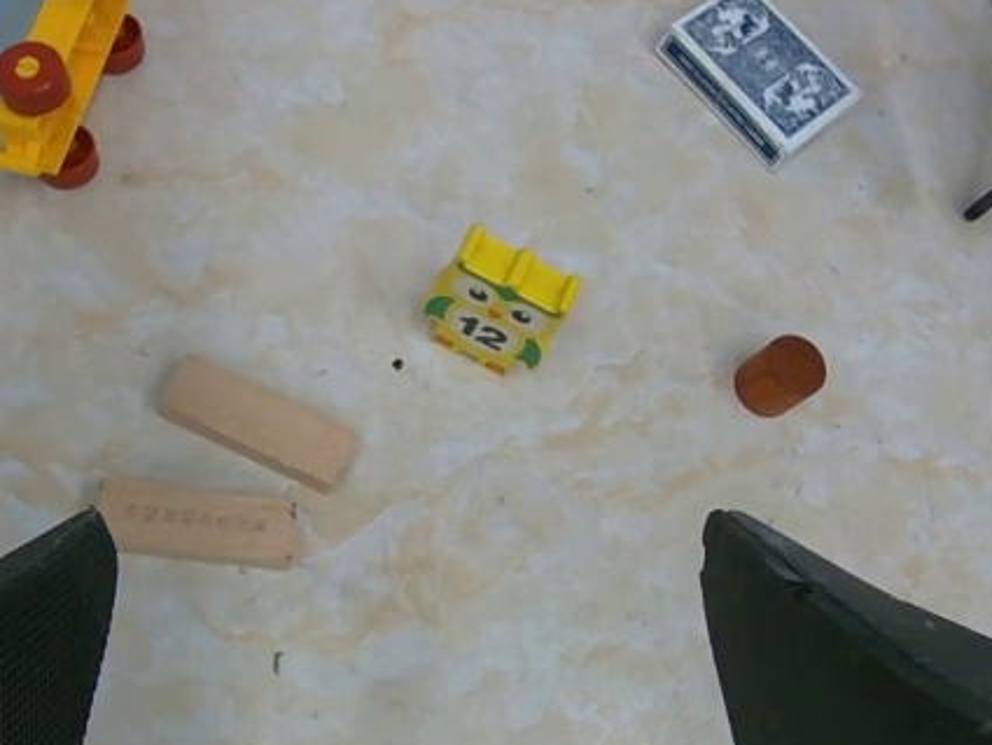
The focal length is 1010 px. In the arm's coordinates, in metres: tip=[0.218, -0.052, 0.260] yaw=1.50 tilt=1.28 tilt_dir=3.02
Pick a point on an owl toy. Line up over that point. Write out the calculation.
Owl toy: pixel (498, 302)
Where the gripper would land: (279, 716)
Error right in the picture ~ 0.072 m
Error up in the picture ~ 0.150 m
Picture right, in the arm's axes = (cos(yaw), sin(yaw)) = (cos(1.50), sin(1.50)) = (0.071, 0.997)
Picture up, in the arm's axes = (-sin(yaw), cos(yaw)) = (-0.997, 0.071)
Move = error right * picture right + error up * picture up = 0.072 * (0.071, 0.997) + 0.150 * (-0.997, 0.071) = (-0.144, 0.082) m
Target = tip + move = (0.218, -0.052) + (-0.144, 0.082) = (0.074, 0.030) m
Distance to move = sqrt((-0.144)**2 + 0.082**2) = 0.166 m
Lined up to begin with (within 0.02 m)? 0.166 >= 0.02, so no
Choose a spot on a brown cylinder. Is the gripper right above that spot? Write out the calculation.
Brown cylinder: pixel (780, 377)
Where the gripper would land: (279, 716)
Error right in the picture ~ 0.206 m
Error up in the picture ~ 0.143 m
Picture right, in the arm's axes = (cos(yaw), sin(yaw)) = (cos(1.50), sin(1.50)) = (0.071, 0.997)
Picture up, in the arm's axes = (-sin(yaw), cos(yaw)) = (-0.997, 0.071)
Move = error right * picture right + error up * picture up = 0.206 * (0.071, 0.997) + 0.143 * (-0.997, 0.071) = (-0.128, 0.216) m
Target = tip + move = (0.218, -0.052) + (-0.128, 0.216) = (0.090, 0.164) m
Distance to move = sqrt((-0.128)**2 + 0.216**2) = 0.251 m
Lined up (within 0.02 m)? 0.251 >= 0.02, so no
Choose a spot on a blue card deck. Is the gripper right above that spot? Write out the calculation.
Blue card deck: pixel (738, 54)
Where the gripper would land: (279, 716)
Error right in the picture ~ 0.213 m
Error up in the picture ~ 0.327 m
Picture right, in the arm's axes = (cos(yaw), sin(yaw)) = (cos(1.50), sin(1.50)) = (0.071, 0.997)
Picture up, in the arm's axes = (-sin(yaw), cos(yaw)) = (-0.997, 0.071)
Move = error right * picture right + error up * picture up = 0.213 * (0.071, 0.997) + 0.327 * (-0.997, 0.071) = (-0.311, 0.236) m
Target = tip + move = (0.218, -0.052) + (-0.311, 0.236) = (-0.093, 0.184) m
Distance to move = sqrt((-0.311)**2 + 0.236**2) = 0.390 m
Lined up (within 0.02 m)? 0.390 >= 0.02, so no
